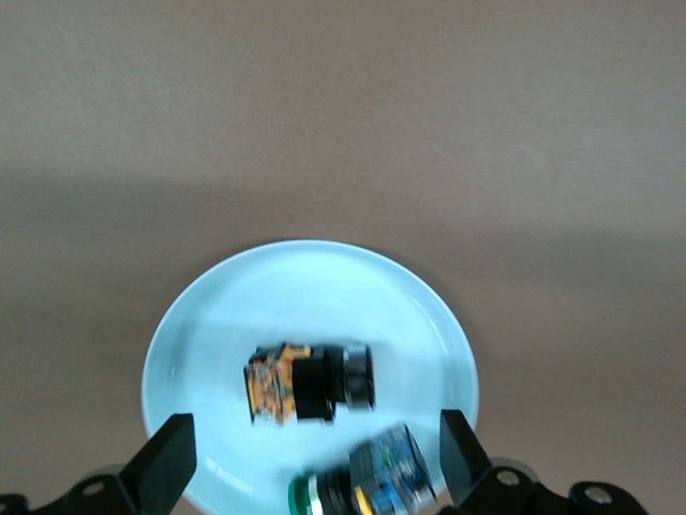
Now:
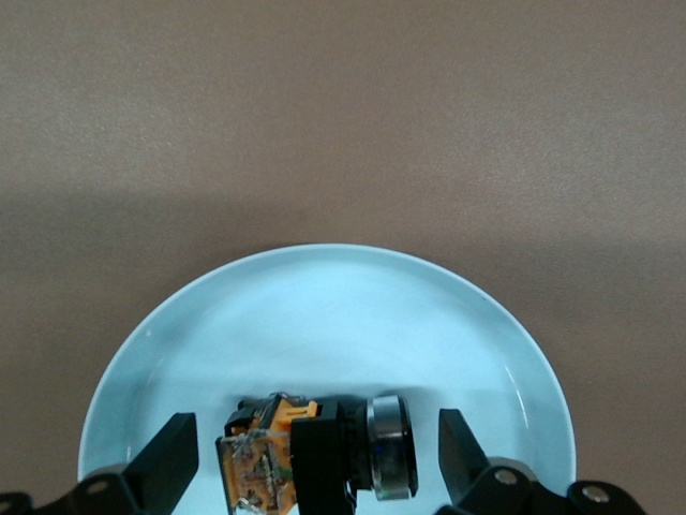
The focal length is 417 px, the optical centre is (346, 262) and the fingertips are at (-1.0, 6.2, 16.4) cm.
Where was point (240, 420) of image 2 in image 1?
[258, 358]
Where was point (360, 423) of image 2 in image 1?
[339, 362]
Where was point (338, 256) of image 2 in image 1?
[318, 249]
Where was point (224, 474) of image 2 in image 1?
[248, 390]
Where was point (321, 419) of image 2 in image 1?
[313, 359]
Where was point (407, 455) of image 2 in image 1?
[369, 382]
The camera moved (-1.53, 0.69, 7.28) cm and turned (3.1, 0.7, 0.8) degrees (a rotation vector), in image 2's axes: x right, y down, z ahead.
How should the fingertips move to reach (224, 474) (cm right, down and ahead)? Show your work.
Match in image 1: (248, 390)
Lens distortion: small
Without the rotation = (248, 390) rotated by (-3.1, -0.7, -0.8) degrees = (243, 417)
Shift in y = 417 − 474 = -57 px
Pixels from centre = 417 − 262 = 155 px
Depth = (focal length × move down − pixels from centre × move ahead) ÷ shift = (417 × 0.69 − 155 × 7.28) ÷ (-57) = (287.73 − 1128.4) ÷ (-57) = -840.67 ÷ (-57) = 14.7 cm
Right of the camera = (x − centre x) × depth ÷ focal length = (224 − 346) × 14.7 ÷ 417 = -4.3 cm
Down from the camera = (y − centre y) × depth ÷ focal length = (474 − 262) × 14.7 ÷ 417 = 7.5 cm
Offset = (right, down, depth) − fingertips = (-4.3, 7.5, 14.7) − (-1.0, 6.2, 16.4) = (-3.3, 1.3, -1.7) cm
Between the fingers? maybe
